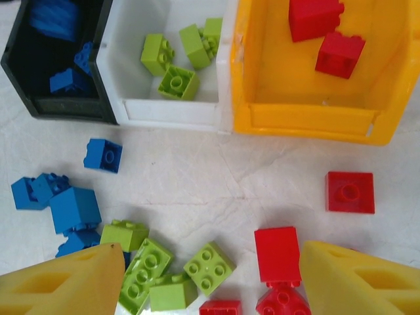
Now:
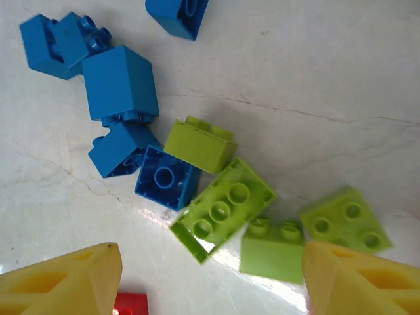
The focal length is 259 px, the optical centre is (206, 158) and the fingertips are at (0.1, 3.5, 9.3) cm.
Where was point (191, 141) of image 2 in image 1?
[114, 234]
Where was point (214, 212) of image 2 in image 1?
[139, 277]
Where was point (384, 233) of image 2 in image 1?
[232, 264]
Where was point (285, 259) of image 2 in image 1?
[173, 294]
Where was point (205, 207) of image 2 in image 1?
[134, 275]
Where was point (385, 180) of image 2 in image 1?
[230, 232]
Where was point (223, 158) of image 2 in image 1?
[137, 240]
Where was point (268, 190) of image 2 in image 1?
[165, 255]
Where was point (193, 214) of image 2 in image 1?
[127, 283]
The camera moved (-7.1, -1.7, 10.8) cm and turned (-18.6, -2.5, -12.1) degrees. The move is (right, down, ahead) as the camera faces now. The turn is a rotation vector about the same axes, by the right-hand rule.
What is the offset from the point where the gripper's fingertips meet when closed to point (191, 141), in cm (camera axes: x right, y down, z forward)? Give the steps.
In image 1: (114, 234)
Lens distortion: small
Corrected for the turn = (114, 234) rotated by (18.6, 2.5, 12.1) degrees = (124, 129)
Parallax in x = 124 - 191 = -67 px
Pixels from centre = 124 - 206 = -82 px
Depth = (focal length * move right - pixels from centre * move ahead) / parallax = (259 * (-7.1) - (-82) * 10.8) / (-67) = (-1838.9 - (-885.6)) / (-67) = -953.3 / (-67) = 14.2 cm
Right of the camera = (x - centre x) * depth / focal length = (191 - 206) * 14.2 / 259 = -0.8 cm
Down from the camera = (y - centre y) * depth / focal length = (141 - 158) * 14.2 / 259 = -0.9 cm
From the fingertips = (right, down, depth) - fingertips = (-0.8, -0.9, 14.2) - (0.1, 3.5, 9.3) = (-0.9, -4.4, 4.9) cm
Between the fingers? no
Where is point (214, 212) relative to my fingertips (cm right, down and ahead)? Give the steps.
In image 1: (139, 277)
Lens distortion: small
Corrected for the turn = (139, 277) rotated by (18.6, 2.5, 12.1) degrees = (143, 172)
Parallax in x = 143 - 214 = -71 px
Pixels from centre = 143 - 206 = -63 px
Depth = (focal length * move right - pixels from centre * move ahead) / parallax = (259 * (-7.1) - (-63) * 10.8) / (-71) = (-1838.9 - (-680.4)) / (-71) = -1158.5 / (-71) = 16.3 cm
Right of the camera = (x - centre x) * depth / focal length = (214 - 206) * 16.3 / 259 = 0.5 cm
Down from the camera = (y - centre y) * depth / focal length = (212 - 158) * 16.3 / 259 = 3.4 cm
From the fingertips = (right, down, depth) - fingertips = (0.5, 3.4, 16.3) - (0.1, 3.5, 9.3) = (0.4, -0.1, 7.0) cm
Between the fingers? no
